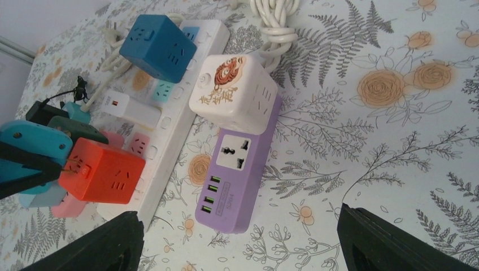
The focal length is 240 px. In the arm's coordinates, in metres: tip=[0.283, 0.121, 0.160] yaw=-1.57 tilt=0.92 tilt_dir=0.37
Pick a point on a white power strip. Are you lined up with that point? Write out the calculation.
White power strip: at (168, 135)
Going straight down, the gripper lands at: (318, 231)
Gap right in the image ≈ -0.163 m
Gap up in the image ≈ 0.113 m
Image right, in the arm's axes = (cos(yaw), sin(yaw)) = (cos(-1.57), sin(-1.57)) = (0.001, -1.000)
Image up, in the arm's axes = (-sin(yaw), cos(yaw)) = (1.000, 0.001)
Move = gap right × image right + gap up × image up = -0.163 × (0.001, -1.000) + 0.113 × (1.000, 0.001) = (0.113, 0.163) m
New position = tip + move = (0.283, 0.121) + (0.113, 0.163) = (0.396, 0.284) m
Length of the move = √(0.113² + 0.163²) = 0.198 m
Lined up (within 0.02 m)? 0.198 ≥ 0.02, so no
